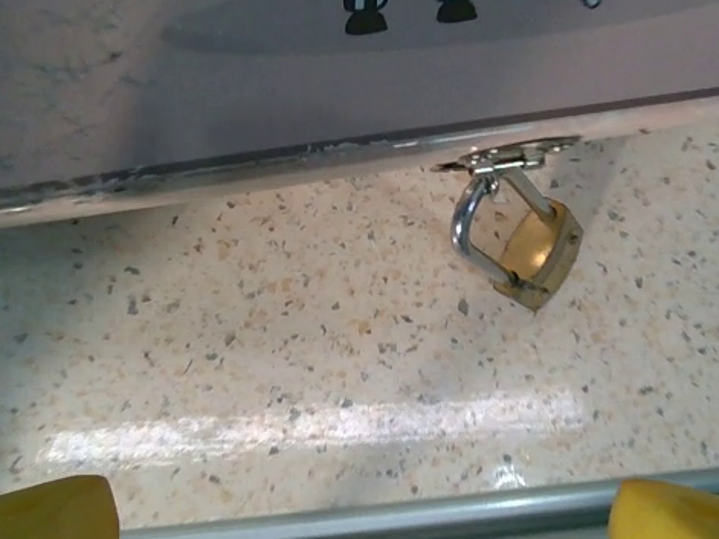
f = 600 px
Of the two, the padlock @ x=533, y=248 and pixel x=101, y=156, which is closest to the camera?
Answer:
pixel x=101, y=156
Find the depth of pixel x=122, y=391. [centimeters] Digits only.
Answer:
17.3
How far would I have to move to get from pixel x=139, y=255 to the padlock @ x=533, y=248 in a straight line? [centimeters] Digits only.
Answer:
11.3
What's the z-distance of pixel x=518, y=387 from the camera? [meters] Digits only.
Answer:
0.195
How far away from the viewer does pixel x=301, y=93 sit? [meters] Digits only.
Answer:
0.093
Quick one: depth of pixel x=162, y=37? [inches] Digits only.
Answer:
3.5
